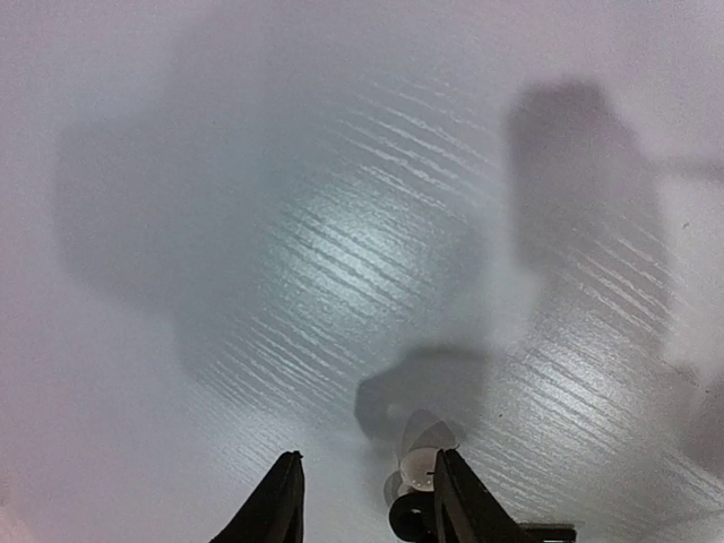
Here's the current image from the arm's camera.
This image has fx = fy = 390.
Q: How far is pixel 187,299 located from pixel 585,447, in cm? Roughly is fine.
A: 16 cm
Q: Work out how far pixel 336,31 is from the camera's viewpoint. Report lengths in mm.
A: 113 mm
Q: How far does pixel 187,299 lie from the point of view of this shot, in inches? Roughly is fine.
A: 5 in
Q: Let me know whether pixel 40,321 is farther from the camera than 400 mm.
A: No
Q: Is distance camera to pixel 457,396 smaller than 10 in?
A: Yes
